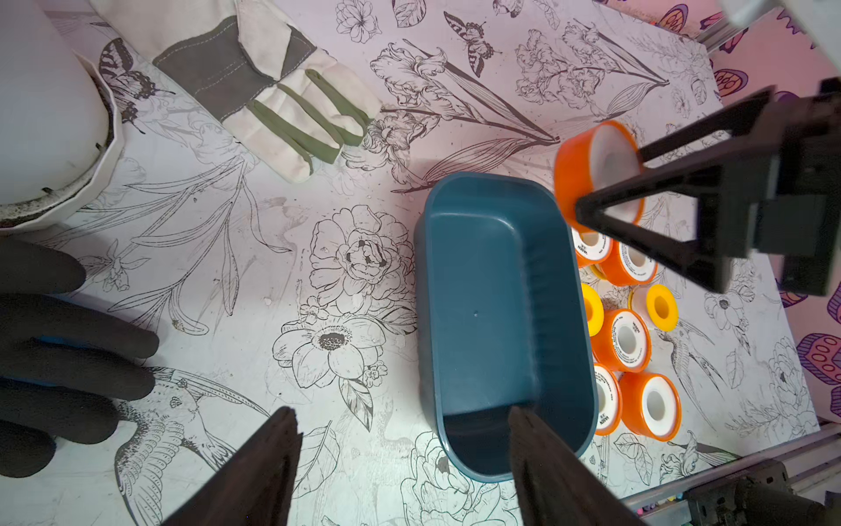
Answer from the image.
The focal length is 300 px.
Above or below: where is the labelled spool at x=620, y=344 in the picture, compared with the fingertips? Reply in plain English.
In the picture, the labelled spool at x=620, y=344 is above the fingertips.

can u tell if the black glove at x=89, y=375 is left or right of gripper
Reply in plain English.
Pretty sure it's left.

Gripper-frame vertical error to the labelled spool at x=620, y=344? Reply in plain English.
The gripper's vertical error to the labelled spool at x=620, y=344, expressed in its own frame, is 17.4 centimeters down.

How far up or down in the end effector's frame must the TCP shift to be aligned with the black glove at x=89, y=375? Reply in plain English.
The up/down move of the end effector in its own frame that lines it up with the black glove at x=89, y=375 is 7.1 centimeters down.

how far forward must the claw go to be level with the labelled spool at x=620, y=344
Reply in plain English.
Around 22.7 centimeters to go.

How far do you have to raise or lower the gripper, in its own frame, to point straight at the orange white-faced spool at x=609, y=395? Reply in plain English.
The gripper's vertical error to the orange white-faced spool at x=609, y=395, expressed in its own frame, is 19.7 centimeters down.

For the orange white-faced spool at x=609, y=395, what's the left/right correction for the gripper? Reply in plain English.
23.3 centimeters to the right to line up with the orange white-faced spool at x=609, y=395.

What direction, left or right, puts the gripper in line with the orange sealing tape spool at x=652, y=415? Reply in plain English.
The orange sealing tape spool at x=652, y=415? right.

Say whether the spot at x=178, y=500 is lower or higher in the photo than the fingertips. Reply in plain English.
The spot at x=178, y=500 is lower in the photo.

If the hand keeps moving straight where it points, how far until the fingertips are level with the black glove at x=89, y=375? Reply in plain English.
Estimated 8.4 centimeters.

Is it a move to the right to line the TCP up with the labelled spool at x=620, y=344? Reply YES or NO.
YES

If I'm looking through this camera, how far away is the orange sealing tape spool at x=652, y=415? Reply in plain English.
36.2 centimeters, roughly.

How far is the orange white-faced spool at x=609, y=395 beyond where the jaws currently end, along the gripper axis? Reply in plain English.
The orange white-faced spool at x=609, y=395 is 17.3 centimeters ahead.

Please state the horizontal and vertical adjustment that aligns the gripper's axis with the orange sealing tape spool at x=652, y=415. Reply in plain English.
In the gripper frame, pointing the fingers straight at the orange sealing tape spool at x=652, y=415 calls for a shift of 30.3 centimeters to the right and 23.7 centimeters down.

